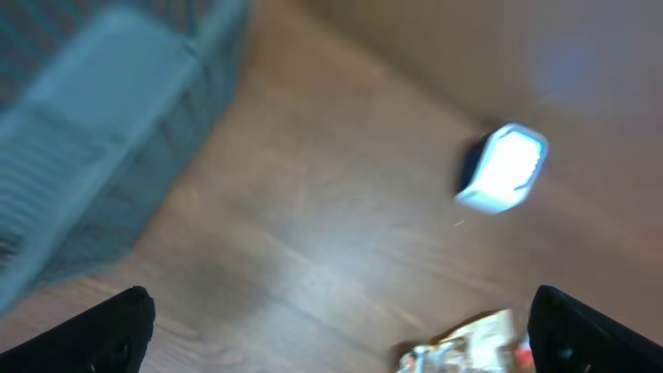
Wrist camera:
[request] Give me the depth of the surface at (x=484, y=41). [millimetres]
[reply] I'd estimate 507 millimetres.
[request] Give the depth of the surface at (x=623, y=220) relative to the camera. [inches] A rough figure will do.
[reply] Somewhere near 26 inches.
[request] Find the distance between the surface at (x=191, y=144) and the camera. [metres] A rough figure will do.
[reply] Maybe 0.44 metres.
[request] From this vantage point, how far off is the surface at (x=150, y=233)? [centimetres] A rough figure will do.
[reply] I'd estimate 47 centimetres.
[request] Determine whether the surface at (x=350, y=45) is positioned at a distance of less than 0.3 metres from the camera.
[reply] nope
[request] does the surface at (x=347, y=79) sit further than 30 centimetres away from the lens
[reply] yep
